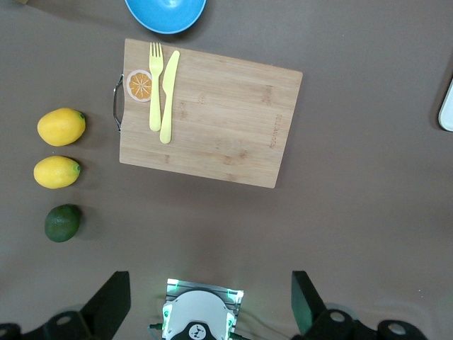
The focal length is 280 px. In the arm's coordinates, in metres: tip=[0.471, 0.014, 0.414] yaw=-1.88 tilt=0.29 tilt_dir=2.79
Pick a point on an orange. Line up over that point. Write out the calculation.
Orange: pixel (139, 78)
Going straight down, the gripper lands at: (225, 129)
Error right in the picture ≈ -0.155 m
Error up in the picture ≈ 0.097 m
Picture right, in the arm's axes = (cos(yaw), sin(yaw)) = (cos(-1.88), sin(-1.88)) = (-0.304, -0.953)
Picture up, in the arm's axes = (-sin(yaw), cos(yaw)) = (0.953, -0.304)
Move = error right * picture right + error up * picture up = -0.155 * (-0.304, -0.953) + 0.097 * (0.953, -0.304) = (0.140, 0.118) m
Target = tip + move = (0.471, 0.014) + (0.140, 0.118) = (0.611, 0.132) m
Distance to move = sqrt(0.140^2 + 0.118^2) = 0.183 m
Lined up before the move (within 0.02 m)? 0.183 >= 0.02, so no
